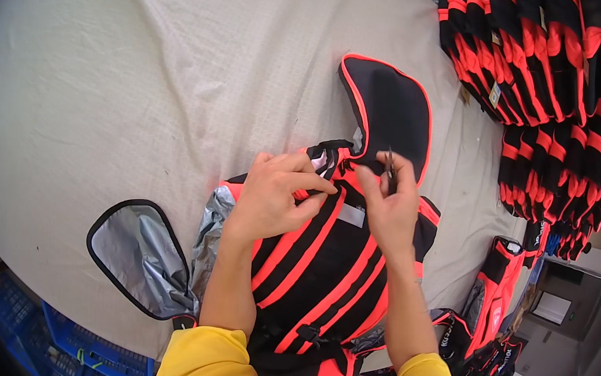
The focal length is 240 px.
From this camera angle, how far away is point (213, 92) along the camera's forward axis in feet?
1.174

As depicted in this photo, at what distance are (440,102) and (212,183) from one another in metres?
0.580

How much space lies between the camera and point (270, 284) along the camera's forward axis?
0.380 metres

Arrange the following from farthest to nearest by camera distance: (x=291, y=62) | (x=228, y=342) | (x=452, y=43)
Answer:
(x=452, y=43)
(x=291, y=62)
(x=228, y=342)

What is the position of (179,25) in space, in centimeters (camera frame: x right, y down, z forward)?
(-23.1, -29.0, 31.2)

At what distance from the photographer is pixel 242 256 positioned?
30.5 centimetres

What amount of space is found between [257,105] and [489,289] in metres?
0.953

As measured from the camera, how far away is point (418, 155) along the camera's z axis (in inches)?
18.32

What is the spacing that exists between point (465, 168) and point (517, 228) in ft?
2.356

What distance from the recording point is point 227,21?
339mm

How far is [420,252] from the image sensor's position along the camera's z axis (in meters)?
0.483

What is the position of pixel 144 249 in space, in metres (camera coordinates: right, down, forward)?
(-0.288, 0.119, 0.351)

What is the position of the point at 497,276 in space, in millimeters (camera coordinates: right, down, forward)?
(768, 374, 633)

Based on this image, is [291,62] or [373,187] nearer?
[373,187]

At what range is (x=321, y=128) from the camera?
0.425 meters

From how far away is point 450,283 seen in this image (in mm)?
635

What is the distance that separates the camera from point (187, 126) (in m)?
0.347

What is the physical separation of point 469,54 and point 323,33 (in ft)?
1.392

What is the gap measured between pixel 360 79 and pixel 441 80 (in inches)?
13.45

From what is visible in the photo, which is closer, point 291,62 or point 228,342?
point 228,342

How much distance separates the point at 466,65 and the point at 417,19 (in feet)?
0.624

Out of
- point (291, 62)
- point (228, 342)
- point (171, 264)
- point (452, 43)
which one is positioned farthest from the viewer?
point (452, 43)

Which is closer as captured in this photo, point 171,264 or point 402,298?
point 402,298
